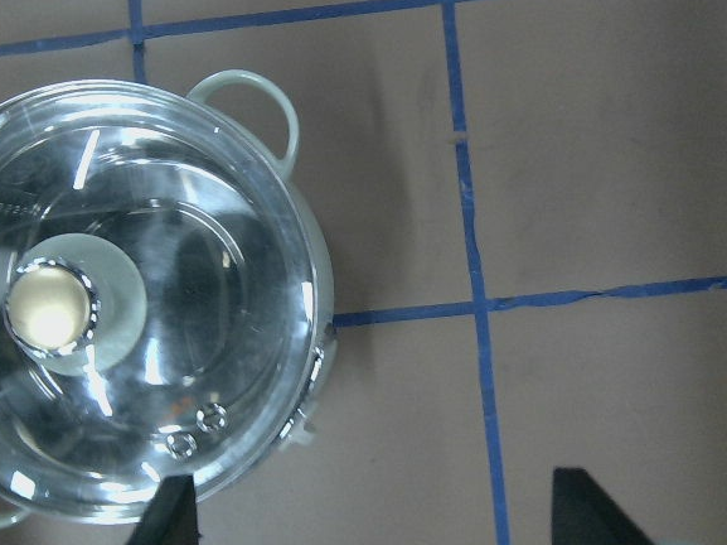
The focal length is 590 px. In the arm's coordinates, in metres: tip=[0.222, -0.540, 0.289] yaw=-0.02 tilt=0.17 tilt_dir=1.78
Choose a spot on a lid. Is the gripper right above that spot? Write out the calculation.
Lid: pixel (117, 322)
Spot straight below the gripper: (359, 368)
Offset right in the picture ≈ -0.117 m
Offset up in the picture ≈ 0.043 m
Picture right, in the arm's axes = (cos(yaw), sin(yaw)) = (cos(-0.02), sin(-0.02)) = (1.000, -0.020)
Picture up, in the arm's axes = (-sin(yaw), cos(yaw)) = (0.020, 1.000)
Move = offset right * picture right + offset up * picture up = -0.117 * (1.000, -0.020) + 0.043 * (0.020, 1.000) = (-0.116, 0.045) m
Target = tip + move = (0.222, -0.540) + (-0.116, 0.045) = (0.106, -0.495) m
Length of the move = sqrt((-0.116)^2 + 0.045^2) = 0.124 m
Lined up (within 0.02 m)? 0.124 >= 0.02, so no
